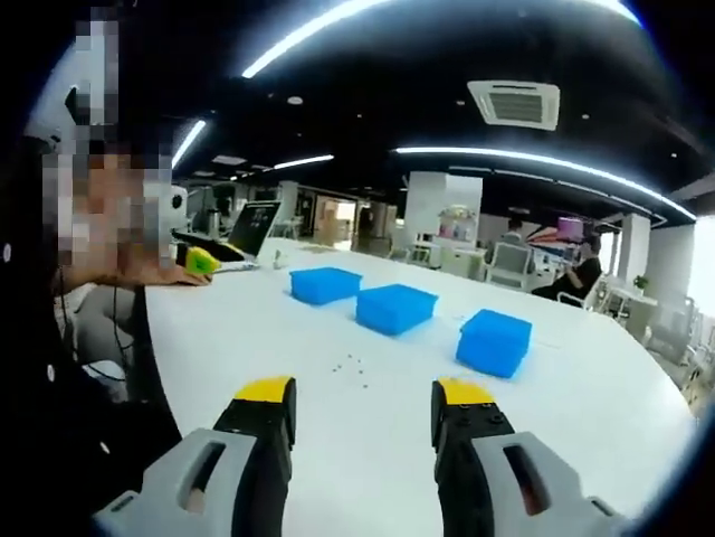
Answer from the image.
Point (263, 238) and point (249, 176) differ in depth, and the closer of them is point (263, 238).
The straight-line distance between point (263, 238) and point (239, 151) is 4.94 metres.
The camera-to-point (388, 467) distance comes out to 0.15 metres.
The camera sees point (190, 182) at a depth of 4.48 metres.
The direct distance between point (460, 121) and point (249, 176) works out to 4.51 metres.
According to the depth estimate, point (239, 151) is 4.25 metres from the camera.
